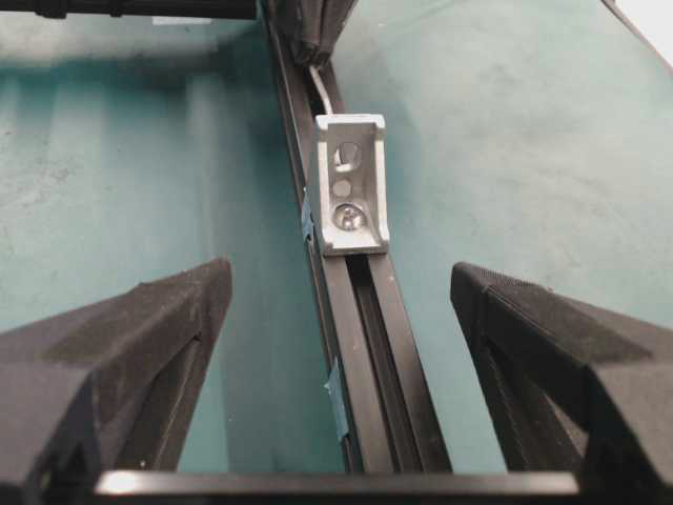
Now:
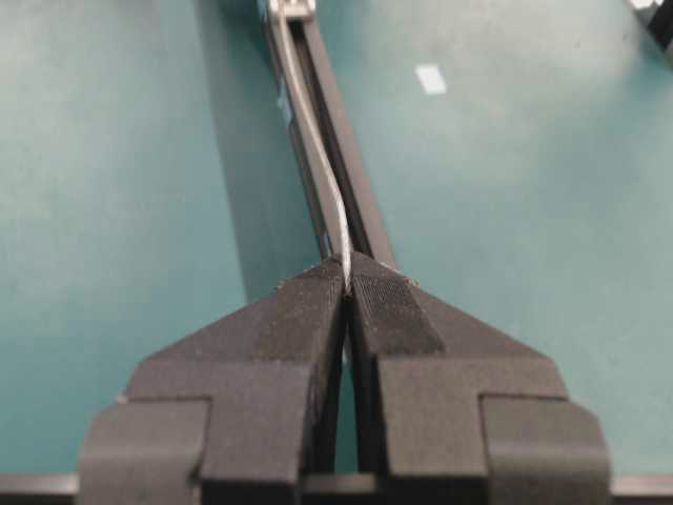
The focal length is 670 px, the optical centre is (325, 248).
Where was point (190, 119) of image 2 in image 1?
hidden
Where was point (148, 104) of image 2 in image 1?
hidden
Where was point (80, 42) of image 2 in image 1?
[43, 258]
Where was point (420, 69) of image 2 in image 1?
hidden
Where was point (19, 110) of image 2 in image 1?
out of view
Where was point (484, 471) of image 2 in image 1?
moved
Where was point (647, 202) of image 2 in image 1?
out of view
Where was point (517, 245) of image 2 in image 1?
out of view
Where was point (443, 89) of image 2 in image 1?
hidden
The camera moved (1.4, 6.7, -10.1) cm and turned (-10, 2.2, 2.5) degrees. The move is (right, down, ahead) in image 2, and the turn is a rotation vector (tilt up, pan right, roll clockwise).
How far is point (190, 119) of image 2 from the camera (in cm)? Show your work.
Match in image 1: hidden, so can't triangulate
Depth by eye ≈ 29.4 cm
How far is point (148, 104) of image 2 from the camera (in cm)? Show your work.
Match in image 1: hidden, so can't triangulate
Depth by eye ≈ 29.6 cm
